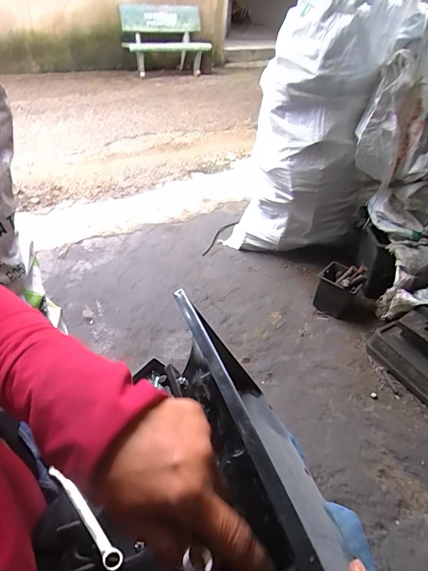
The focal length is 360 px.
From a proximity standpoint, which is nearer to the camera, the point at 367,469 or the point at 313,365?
the point at 367,469

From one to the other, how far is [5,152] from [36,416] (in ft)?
1.497

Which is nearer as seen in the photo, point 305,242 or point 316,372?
point 316,372

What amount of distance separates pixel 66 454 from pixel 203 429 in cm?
8.5

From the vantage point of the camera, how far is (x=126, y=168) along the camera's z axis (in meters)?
2.449

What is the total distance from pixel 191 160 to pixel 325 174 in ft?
5.226

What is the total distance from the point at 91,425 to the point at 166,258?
3.943ft

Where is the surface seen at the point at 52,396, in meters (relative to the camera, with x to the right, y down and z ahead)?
(-0.105, 0.072, 0.227)

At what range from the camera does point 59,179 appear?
2.238 meters

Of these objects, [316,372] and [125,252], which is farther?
[125,252]

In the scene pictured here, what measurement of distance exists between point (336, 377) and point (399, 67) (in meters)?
0.915

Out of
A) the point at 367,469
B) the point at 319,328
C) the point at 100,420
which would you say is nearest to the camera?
the point at 100,420

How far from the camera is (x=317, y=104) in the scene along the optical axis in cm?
114.3

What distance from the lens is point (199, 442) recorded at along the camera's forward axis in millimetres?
222

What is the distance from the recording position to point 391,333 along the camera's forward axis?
1095 millimetres

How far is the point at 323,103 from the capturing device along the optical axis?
115.0 cm

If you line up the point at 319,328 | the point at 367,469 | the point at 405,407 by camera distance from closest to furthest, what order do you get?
the point at 367,469
the point at 405,407
the point at 319,328

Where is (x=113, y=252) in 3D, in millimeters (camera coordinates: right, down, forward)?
(-404, -131, 1424)

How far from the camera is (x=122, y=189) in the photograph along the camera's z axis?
2139 mm

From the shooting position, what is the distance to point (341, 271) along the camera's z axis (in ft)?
4.107

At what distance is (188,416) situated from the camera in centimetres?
24.2

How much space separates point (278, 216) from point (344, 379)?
65.1cm

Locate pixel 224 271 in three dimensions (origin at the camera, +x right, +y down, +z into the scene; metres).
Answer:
(0.041, -0.054, 1.381)
